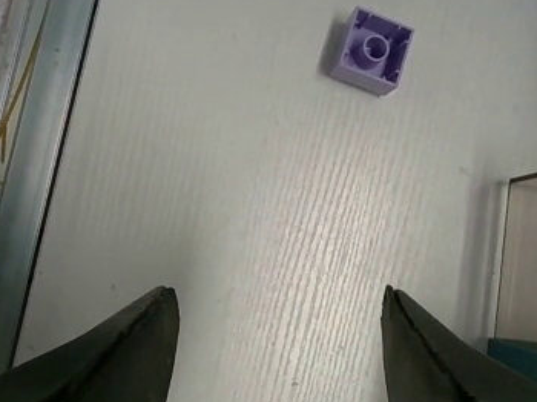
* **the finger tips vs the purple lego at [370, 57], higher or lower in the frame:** Lower.
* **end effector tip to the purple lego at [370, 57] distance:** 18 centimeters.
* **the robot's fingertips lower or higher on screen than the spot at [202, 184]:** Lower.
